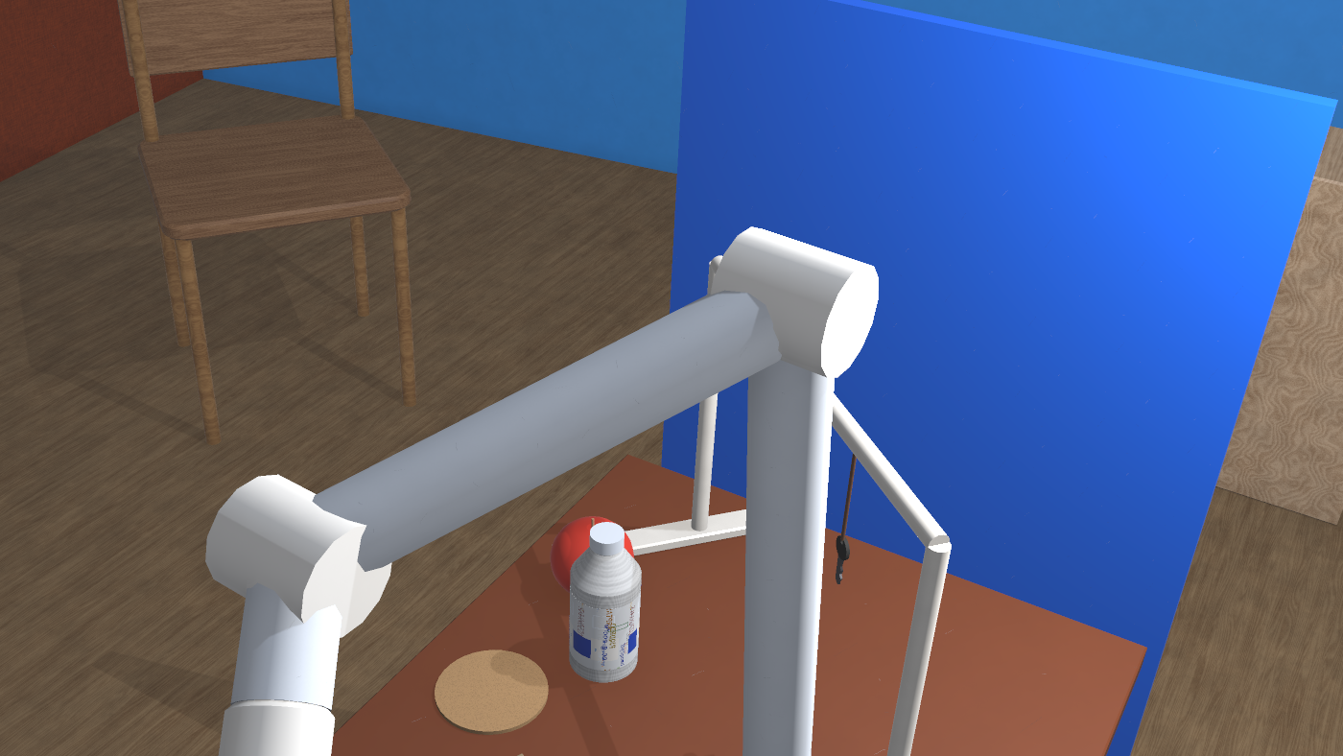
Q1. How far is the spot at <272, 224> from where the picture was taken?
Options: 17.3ft | 8.2ft
A1. 8.2ft

Q2. How far does the bottle at <604, 607> lie from the point of view of this shot?
Options: 2.0ft | 4.0ft
A2. 4.0ft

Q3. Measure how much further back the spot at <557, 12> is relative to the coaster at <491, 692>.
Options: 35.4ft | 3.9ft | 16.9ft | 8.1ft
A3. 8.1ft

Q4. hey which is further back, the spot at <542, 308> or the spot at <962, 696>
Options: the spot at <542, 308> | the spot at <962, 696>
A4. the spot at <542, 308>

Q5. what is distance of the key at <842, 555> to the camera
Options: 6.3ft | 1.2ft | 3.7ft | 2.1ft
A5. 3.7ft

Q6. Along the viewing direction, how far away is the spot at <310, 484>?
Options: 5.9ft | 8.5ft
A6. 8.5ft

